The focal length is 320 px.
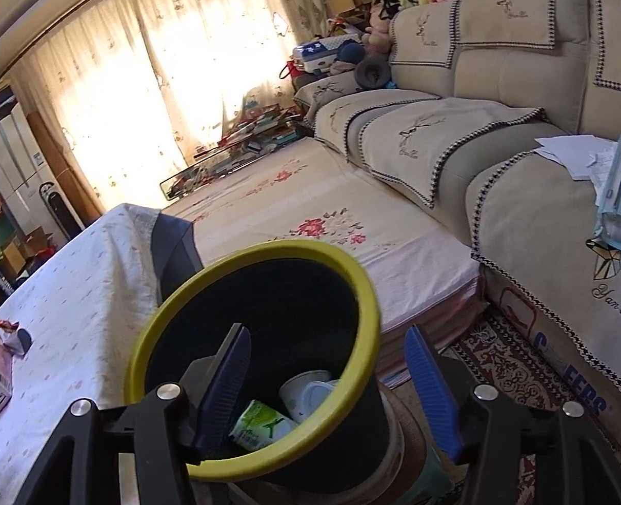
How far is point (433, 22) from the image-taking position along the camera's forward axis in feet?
4.158

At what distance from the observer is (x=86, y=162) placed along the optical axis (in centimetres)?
232.0

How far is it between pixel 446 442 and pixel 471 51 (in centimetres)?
159.0

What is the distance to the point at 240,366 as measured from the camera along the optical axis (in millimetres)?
99

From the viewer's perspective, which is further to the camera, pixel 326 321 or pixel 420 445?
pixel 420 445

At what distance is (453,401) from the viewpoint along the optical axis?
0.069m

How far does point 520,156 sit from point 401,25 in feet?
4.815

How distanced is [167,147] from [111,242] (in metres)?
2.559

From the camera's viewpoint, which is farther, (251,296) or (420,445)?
(420,445)

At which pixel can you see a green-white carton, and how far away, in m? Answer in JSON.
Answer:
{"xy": [261, 425], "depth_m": 0.307}

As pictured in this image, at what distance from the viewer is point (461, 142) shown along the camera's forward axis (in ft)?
2.581

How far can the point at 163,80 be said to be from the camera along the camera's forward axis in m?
2.251

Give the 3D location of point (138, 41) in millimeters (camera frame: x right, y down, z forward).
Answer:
(-1523, -1812, 1979)

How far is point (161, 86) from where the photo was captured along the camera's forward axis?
227.5cm

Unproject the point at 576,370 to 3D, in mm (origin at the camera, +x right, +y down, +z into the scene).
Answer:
(609, 275, 497)

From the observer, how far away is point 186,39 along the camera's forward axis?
6.926ft

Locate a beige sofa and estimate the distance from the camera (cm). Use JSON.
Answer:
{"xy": [509, 132], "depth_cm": 75.9}

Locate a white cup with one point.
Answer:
[307,394]

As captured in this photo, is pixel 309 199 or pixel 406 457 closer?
pixel 406 457

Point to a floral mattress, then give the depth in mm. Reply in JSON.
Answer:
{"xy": [330, 204], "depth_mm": 1386}

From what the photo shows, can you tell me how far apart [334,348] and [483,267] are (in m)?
0.650
